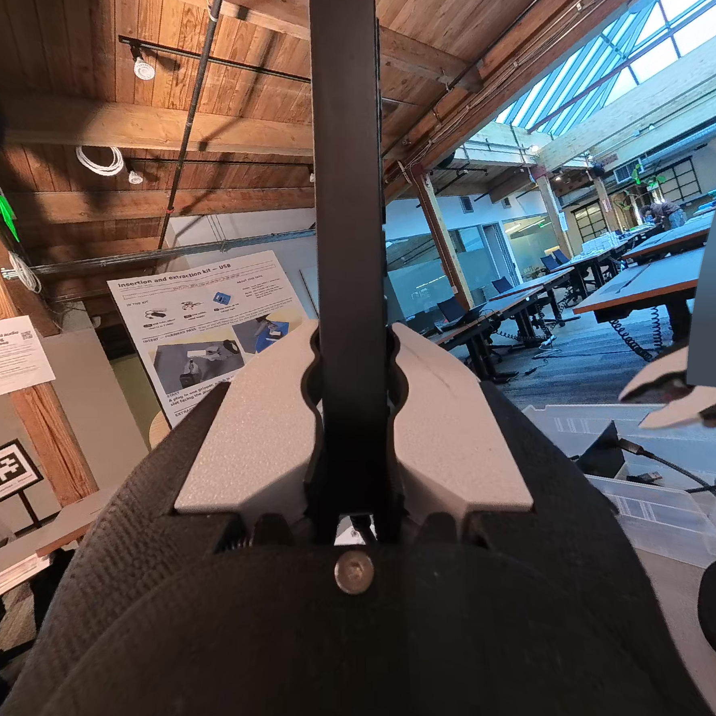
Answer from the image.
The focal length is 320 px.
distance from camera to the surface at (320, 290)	0.102 metres
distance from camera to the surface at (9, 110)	2.128 metres
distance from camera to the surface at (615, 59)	4.679 metres
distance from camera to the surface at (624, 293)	1.592 metres
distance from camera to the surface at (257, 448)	0.075 metres
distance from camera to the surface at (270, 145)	3.302 metres
